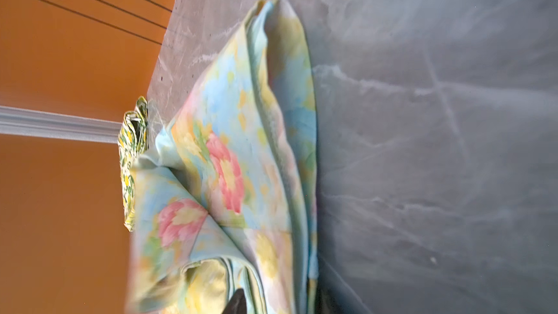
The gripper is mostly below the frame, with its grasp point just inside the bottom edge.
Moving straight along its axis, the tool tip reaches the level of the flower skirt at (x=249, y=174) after 42 millimetres.
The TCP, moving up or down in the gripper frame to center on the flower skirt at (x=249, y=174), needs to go 37 millimetres up.
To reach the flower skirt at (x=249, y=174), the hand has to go left.
